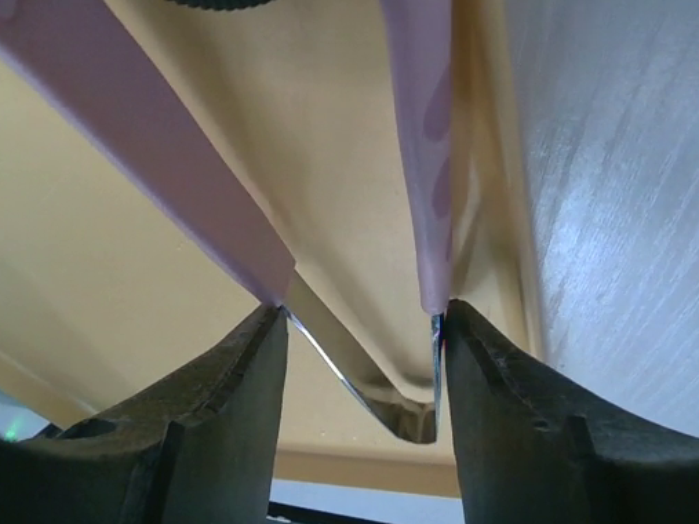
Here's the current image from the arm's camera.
- How far off is pixel 232,288 from whoever took this picture?
- 174 millimetres
- How far off is pixel 422,164 from whoever took this picture?
- 102 millimetres
- How far off is pixel 346,127 from whoever took this picture?
- 113 millimetres
- How far off is pixel 174,193 from whoever took this picture?
- 108 millimetres
- How far off is pixel 379,153 from whoever took this picture?
- 118 millimetres
- How far off is pixel 14,145 from whoever took this picture?
- 139 millimetres
- Estimate the camera's range to pixel 629,290.
- 138 millimetres
